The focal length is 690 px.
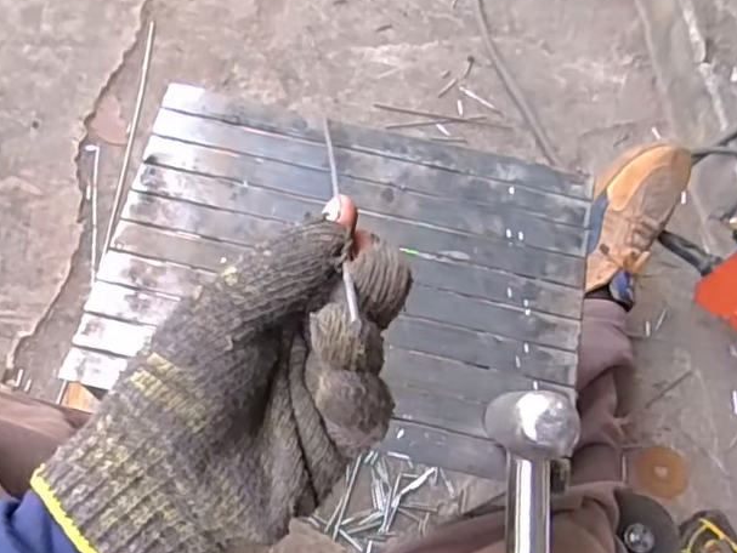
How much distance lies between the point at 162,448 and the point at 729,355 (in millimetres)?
888

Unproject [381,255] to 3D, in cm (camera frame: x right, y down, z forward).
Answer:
(0.4, -0.7, 23.0)

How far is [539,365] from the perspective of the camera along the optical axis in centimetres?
49.2

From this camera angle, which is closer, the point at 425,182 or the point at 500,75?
the point at 425,182

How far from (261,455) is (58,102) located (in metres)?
0.929

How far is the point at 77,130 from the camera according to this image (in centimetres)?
100.0

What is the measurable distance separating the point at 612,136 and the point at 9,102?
2.959 feet

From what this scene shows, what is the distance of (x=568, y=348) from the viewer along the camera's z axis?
1.644ft

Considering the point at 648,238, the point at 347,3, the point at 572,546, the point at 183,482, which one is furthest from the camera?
the point at 347,3

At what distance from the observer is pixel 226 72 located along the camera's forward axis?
42.09 inches

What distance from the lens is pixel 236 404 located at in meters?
0.236

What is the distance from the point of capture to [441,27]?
114.0 centimetres

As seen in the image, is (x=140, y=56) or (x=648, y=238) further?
(x=140, y=56)

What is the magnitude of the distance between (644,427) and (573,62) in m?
0.578

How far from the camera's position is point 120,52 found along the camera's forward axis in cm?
106.9

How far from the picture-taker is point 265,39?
110.3 centimetres

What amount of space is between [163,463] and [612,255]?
2.241 ft

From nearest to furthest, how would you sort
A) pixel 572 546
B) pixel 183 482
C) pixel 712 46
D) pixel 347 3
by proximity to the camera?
pixel 183 482
pixel 572 546
pixel 712 46
pixel 347 3

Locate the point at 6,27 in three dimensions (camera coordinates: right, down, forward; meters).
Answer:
(-0.563, -0.387, 1.071)

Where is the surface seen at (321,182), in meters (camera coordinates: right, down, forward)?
(-0.037, -0.072, 0.537)

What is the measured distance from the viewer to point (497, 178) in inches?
21.83

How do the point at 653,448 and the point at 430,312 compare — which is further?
the point at 653,448

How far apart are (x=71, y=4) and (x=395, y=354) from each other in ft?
3.031
